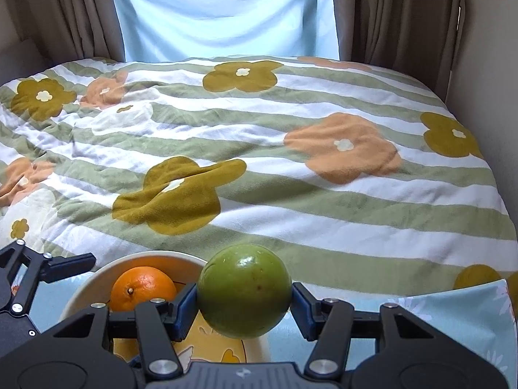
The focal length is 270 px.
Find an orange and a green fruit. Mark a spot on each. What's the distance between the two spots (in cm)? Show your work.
Orange: pixel (138, 284), depth ≈ 20.5 cm
Green fruit: pixel (243, 288), depth ≈ 11.4 cm
Difference in the image plane ≈ 8.7 cm
Depth difference = 20.5 - 11.4 = 9.1 cm
Total distance = √(difference in the image plane² + depth difference²) = √(8.7² + 9.1²) = 12.6 cm
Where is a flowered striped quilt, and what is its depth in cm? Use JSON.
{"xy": [345, 169], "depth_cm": 55.6}
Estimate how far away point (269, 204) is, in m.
0.53
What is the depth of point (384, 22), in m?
0.79
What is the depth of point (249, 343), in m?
0.20
